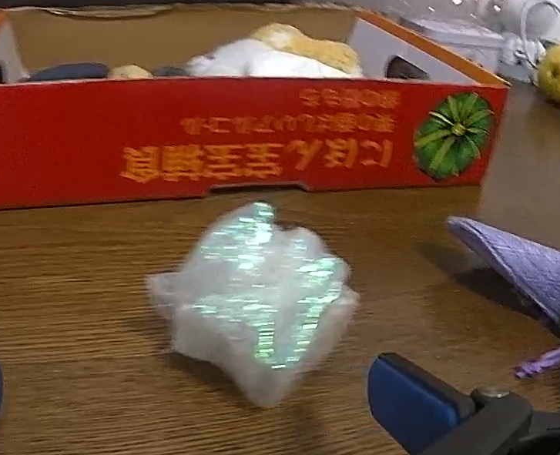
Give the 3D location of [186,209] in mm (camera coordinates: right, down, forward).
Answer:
(-50, -10, 303)

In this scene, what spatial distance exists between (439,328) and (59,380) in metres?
0.16

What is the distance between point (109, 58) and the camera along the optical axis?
1.526 ft

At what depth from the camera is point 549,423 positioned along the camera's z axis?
0.09 metres

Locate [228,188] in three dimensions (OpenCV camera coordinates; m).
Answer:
(-0.029, -0.022, 0.326)

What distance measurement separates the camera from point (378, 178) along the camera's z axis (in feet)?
1.12

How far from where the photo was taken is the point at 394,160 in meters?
0.34

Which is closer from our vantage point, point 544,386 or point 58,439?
point 58,439

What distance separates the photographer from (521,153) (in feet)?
1.44

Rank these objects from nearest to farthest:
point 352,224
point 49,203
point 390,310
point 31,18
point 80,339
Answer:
point 80,339, point 390,310, point 49,203, point 352,224, point 31,18

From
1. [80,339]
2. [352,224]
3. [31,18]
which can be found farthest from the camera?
[31,18]

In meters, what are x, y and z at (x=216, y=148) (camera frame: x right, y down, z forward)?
(-0.033, -0.041, 0.298)

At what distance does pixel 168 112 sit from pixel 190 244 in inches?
2.61

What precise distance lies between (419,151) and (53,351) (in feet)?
0.78

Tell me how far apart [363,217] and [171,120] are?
0.12 m

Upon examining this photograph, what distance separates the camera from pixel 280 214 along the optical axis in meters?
0.31

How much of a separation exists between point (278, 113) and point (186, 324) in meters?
0.15

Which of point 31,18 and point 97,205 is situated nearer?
point 97,205

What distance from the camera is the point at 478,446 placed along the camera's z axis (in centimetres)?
8.2

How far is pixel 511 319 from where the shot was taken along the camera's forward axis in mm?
253

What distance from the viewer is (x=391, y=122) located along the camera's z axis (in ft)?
1.06

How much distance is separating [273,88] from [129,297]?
0.13m

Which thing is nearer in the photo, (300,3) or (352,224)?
(352,224)
